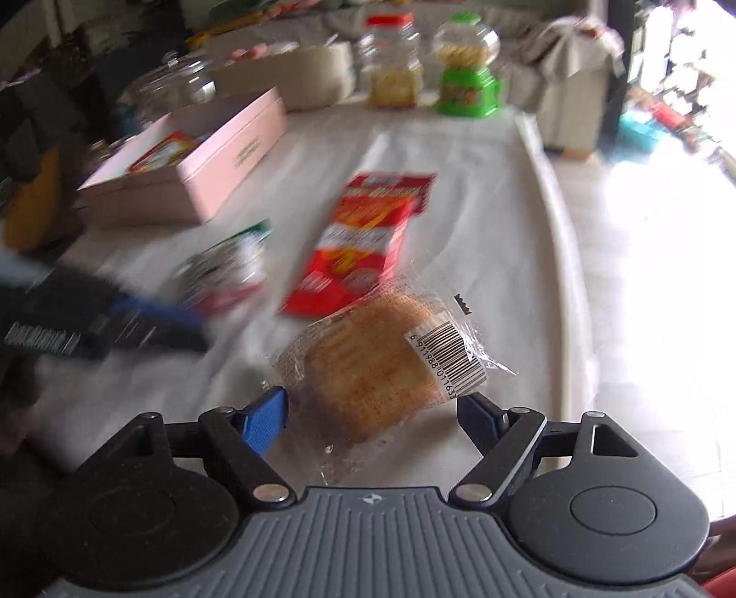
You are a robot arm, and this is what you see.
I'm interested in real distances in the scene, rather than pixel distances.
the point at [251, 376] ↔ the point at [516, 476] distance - 159 millimeters
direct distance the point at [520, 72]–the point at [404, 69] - 1169 millimeters
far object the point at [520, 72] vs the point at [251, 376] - The point at [520, 72]
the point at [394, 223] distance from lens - 242 millimeters
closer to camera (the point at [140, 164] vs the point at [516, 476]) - The point at [516, 476]
